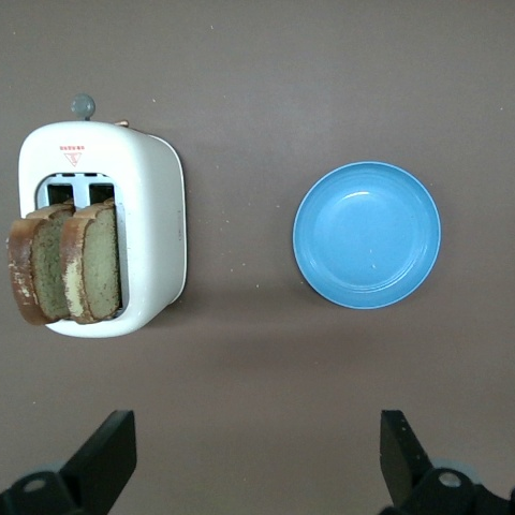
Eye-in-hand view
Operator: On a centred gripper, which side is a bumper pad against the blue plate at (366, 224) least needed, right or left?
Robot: left
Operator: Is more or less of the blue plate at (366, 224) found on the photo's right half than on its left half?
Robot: more
